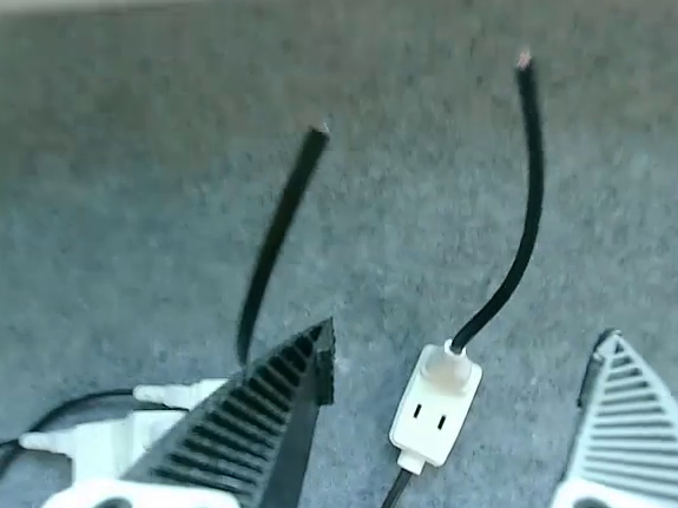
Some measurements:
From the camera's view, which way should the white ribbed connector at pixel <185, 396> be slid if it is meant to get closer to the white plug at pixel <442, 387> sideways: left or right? Right
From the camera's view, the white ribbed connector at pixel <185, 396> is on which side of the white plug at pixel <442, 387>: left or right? Left
